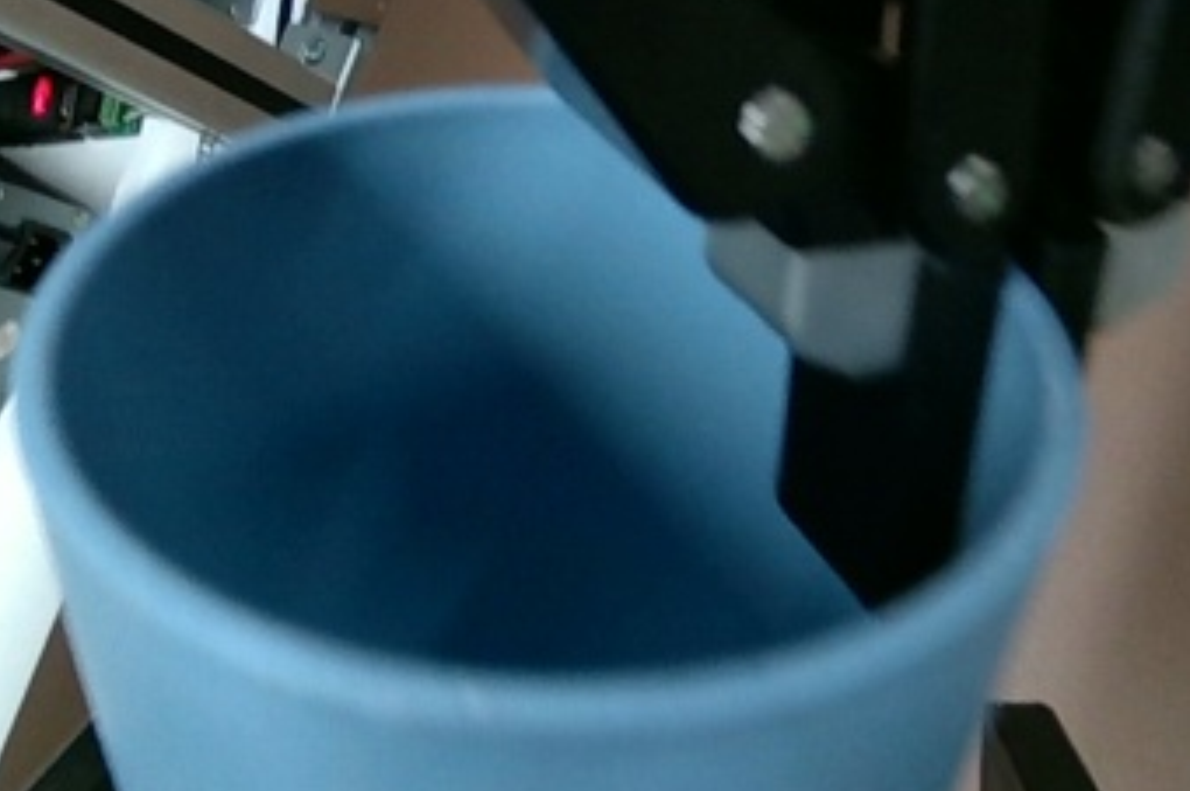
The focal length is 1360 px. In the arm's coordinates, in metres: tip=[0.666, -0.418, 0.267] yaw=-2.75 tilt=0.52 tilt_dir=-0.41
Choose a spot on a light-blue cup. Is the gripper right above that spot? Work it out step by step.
Light-blue cup: pixel (509, 736)
Going straight down, the gripper lands at: (982, 650)
Error right in the image ≈ 0.034 m, after correcting for the viewing angle (in raw pixels, the point is left of the landing spot)
Error up in the image ≈ 0.007 m, after correcting for the viewing angle (in raw pixels, the point is below the landing spot)
Image right, in the arm's axes = (cos(yaw), sin(yaw)) = (cos(-2.75), sin(-2.75)) = (-0.924, -0.382)
Image up, in the arm's axes = (-sin(yaw), cos(yaw)) = (0.382, -0.924)
Move = error right × image right + error up × image up = 0.034 × (-0.924, -0.382) + 0.007 × (0.382, -0.924) = (-0.029, -0.019) m
Goal = tip + move = (0.666, -0.418) + (-0.029, -0.019) = (0.637, -0.437) m
Length of the move = √((-0.029)² + (-0.019)²) = 0.035 m
Lined up (within 0.02 m)? 0.035 ≥ 0.02, so no
